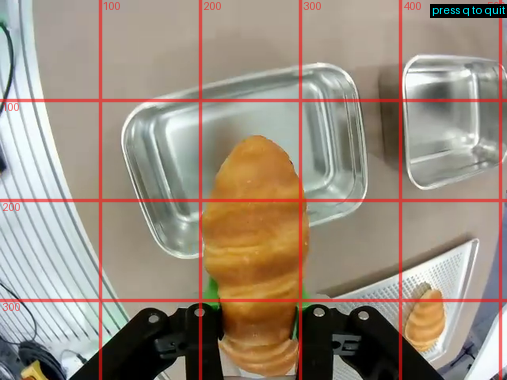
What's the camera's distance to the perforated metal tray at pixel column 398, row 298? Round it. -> 37 cm
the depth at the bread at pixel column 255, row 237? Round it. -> 10 cm
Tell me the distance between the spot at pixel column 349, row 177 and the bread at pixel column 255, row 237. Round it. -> 17 cm
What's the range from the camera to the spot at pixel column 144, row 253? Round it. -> 29 cm
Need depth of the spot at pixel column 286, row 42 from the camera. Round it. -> 24 cm
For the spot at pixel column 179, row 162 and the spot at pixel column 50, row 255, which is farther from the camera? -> the spot at pixel column 50, row 255
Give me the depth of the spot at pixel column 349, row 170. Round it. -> 25 cm
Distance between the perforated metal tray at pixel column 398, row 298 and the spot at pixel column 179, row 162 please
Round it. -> 35 cm
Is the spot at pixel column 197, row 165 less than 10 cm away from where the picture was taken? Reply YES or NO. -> NO
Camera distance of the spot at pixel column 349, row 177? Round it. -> 25 cm
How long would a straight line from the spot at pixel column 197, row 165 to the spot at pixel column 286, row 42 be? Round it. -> 14 cm
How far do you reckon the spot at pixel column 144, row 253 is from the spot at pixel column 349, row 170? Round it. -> 22 cm
